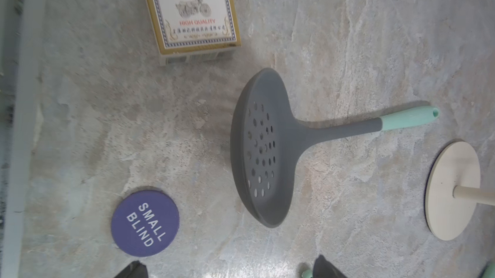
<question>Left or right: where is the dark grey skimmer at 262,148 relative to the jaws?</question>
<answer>right</answer>
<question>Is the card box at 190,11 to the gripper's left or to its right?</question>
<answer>left</answer>
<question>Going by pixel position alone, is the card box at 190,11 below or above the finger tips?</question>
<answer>above</answer>
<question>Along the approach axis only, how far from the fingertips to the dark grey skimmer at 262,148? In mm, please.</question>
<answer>65</answer>
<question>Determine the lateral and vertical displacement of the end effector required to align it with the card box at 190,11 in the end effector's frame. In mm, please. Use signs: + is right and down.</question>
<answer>(-28, -110)</answer>
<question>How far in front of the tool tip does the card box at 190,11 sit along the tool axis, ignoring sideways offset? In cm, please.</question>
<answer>9.7</answer>
